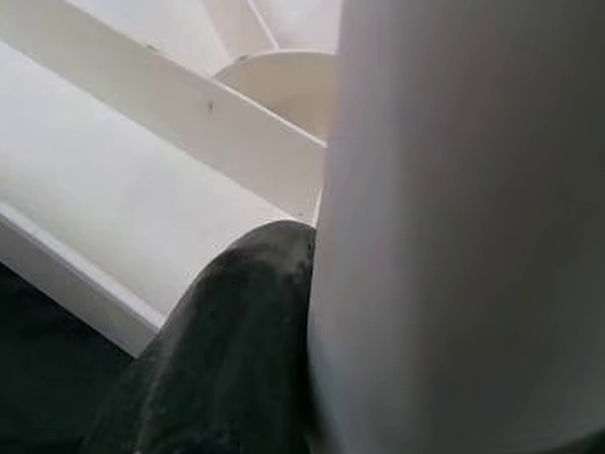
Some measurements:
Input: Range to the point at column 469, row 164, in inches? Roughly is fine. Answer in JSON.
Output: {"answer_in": 2}
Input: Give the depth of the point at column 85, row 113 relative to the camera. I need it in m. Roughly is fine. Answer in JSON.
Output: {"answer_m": 0.20}
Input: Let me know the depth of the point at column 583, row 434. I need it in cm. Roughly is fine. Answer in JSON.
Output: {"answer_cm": 6}
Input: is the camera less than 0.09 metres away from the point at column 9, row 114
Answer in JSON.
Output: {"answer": false}
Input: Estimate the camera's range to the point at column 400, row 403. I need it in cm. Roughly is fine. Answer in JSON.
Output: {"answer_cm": 6}
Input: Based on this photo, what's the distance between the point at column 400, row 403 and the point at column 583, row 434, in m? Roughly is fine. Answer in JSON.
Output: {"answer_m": 0.02}
